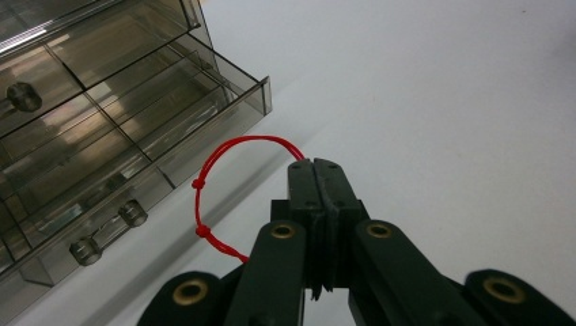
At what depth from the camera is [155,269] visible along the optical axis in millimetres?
181

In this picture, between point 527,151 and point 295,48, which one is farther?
point 295,48

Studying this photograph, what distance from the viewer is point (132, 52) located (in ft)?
0.560

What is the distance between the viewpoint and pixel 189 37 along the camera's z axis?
19.3 centimetres

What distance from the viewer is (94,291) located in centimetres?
17.5

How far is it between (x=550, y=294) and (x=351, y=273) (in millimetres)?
162

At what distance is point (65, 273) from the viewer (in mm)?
143

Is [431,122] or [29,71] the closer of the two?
[29,71]

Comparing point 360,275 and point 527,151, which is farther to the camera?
point 527,151

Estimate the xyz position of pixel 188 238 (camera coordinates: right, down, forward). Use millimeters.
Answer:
(-65, 49, 191)

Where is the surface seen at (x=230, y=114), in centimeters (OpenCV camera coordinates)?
(-3.3, -2.7, 16.6)

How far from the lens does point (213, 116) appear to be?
157 mm

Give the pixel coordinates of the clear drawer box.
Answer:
(102, 122)

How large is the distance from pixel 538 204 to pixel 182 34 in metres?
0.257

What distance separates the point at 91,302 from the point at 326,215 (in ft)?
0.555

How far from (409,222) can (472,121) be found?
0.108m

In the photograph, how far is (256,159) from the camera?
222 millimetres

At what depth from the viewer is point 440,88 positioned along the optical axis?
25.5 centimetres
